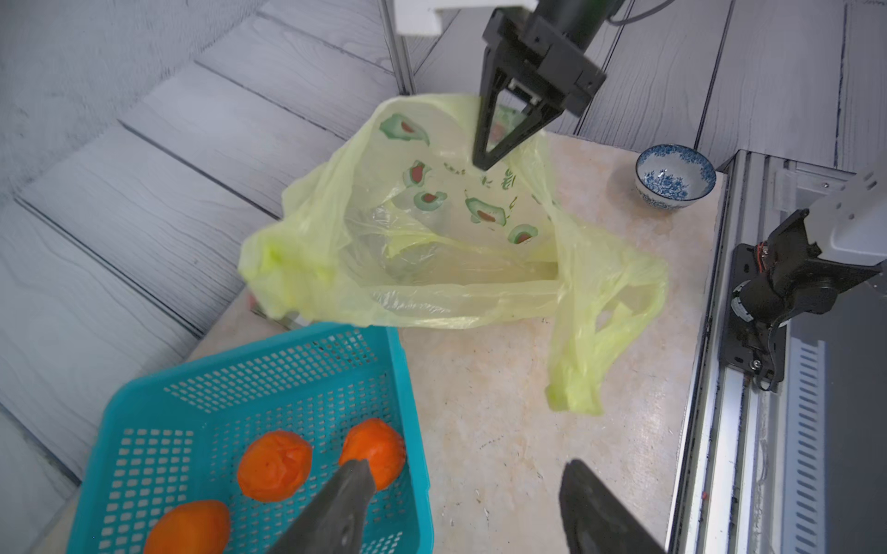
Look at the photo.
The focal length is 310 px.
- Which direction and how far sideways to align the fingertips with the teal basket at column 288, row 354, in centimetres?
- Around 20.6 centimetres left.
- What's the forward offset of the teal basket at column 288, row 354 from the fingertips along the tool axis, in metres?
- Close to 0.250 metres.
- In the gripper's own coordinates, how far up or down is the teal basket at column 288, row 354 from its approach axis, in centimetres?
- You'd move 15.0 centimetres down.
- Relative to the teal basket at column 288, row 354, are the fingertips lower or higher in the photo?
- The fingertips are lower in the photo.
